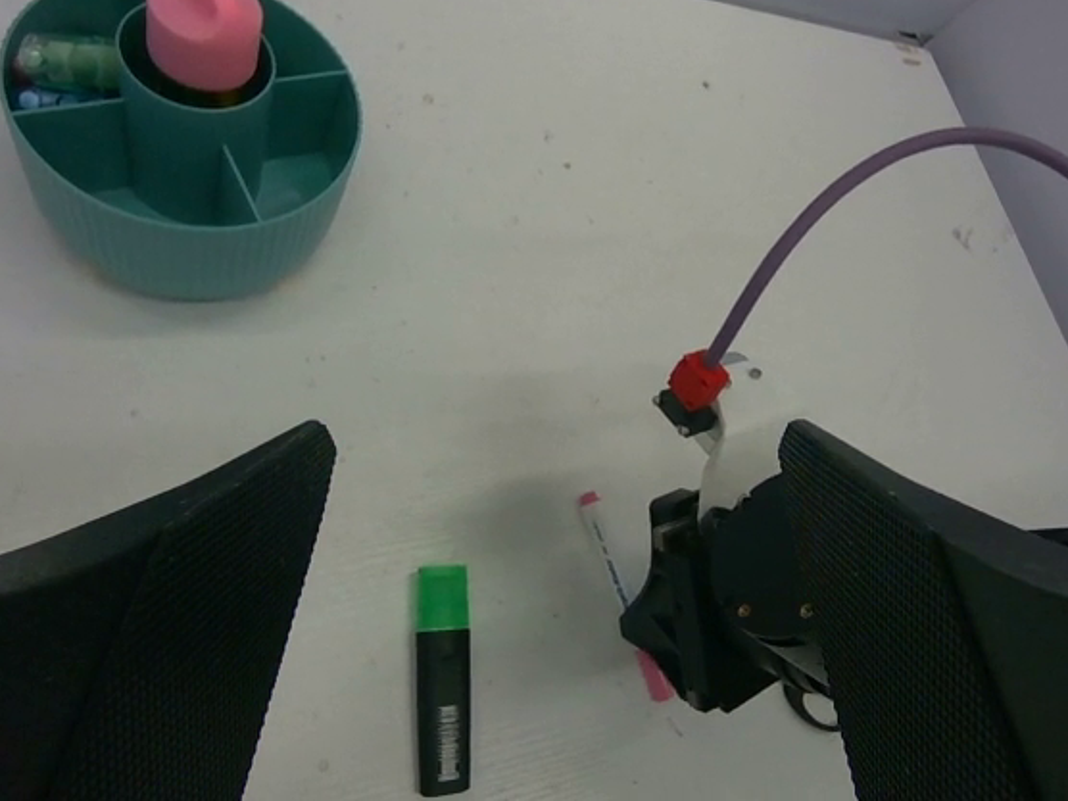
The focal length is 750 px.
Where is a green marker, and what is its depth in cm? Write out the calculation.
Pixel: (442, 623)
Opposite edges: (415, 680), (469, 680)
Apparent size = 469 - 415 = 54 px
Actual size ≈ 2.6 cm
Depth = focal length * actual size / apparent size = 750 * 2.6 / 54 = 36.1 cm
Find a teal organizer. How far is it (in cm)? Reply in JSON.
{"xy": [194, 204], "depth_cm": 37.3}
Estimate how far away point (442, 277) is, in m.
0.471
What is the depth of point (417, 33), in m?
0.542
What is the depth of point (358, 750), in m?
0.350
